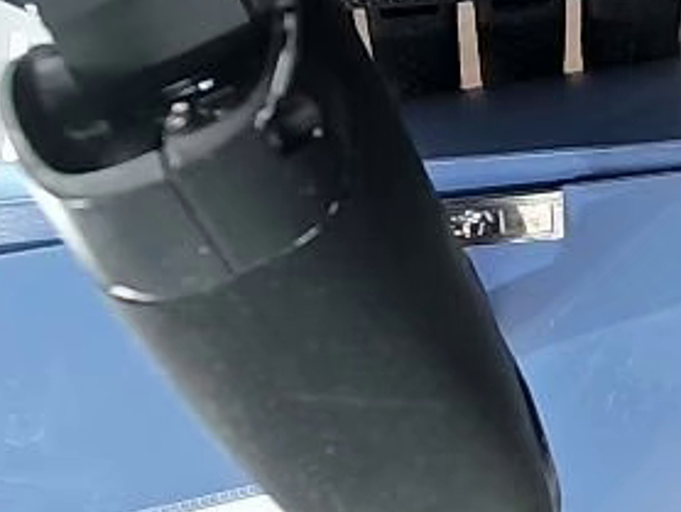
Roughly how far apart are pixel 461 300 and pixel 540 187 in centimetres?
3.4

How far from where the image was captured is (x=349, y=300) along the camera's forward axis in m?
0.07

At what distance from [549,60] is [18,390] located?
0.318 feet

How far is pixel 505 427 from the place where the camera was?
3.22 inches

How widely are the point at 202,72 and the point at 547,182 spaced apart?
5.7 cm

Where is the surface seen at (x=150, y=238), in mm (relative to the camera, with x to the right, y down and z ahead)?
(-14, -1, 59)

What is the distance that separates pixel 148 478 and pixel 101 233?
88mm

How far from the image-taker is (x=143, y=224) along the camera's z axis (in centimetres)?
5.8

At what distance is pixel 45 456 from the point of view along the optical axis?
0.13 m

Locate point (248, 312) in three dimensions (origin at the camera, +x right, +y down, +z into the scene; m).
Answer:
(-0.008, 0.005, 0.064)

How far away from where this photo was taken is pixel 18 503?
138 mm

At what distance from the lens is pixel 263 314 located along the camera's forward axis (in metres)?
0.06

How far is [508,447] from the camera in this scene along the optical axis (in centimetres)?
8.3

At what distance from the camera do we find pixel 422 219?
68 millimetres

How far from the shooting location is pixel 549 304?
116 millimetres

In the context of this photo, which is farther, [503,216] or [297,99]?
[503,216]

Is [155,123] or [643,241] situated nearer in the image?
[155,123]

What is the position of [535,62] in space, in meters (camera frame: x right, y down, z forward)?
(0.030, -0.030, 0.110)

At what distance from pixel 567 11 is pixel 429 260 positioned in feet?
0.20

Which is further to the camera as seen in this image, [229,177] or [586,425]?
[586,425]

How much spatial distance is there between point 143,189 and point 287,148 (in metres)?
0.01

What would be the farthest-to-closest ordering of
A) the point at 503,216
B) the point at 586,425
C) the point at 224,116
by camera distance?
the point at 586,425 > the point at 503,216 > the point at 224,116

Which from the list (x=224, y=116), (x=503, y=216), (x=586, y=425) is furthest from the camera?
(x=586, y=425)
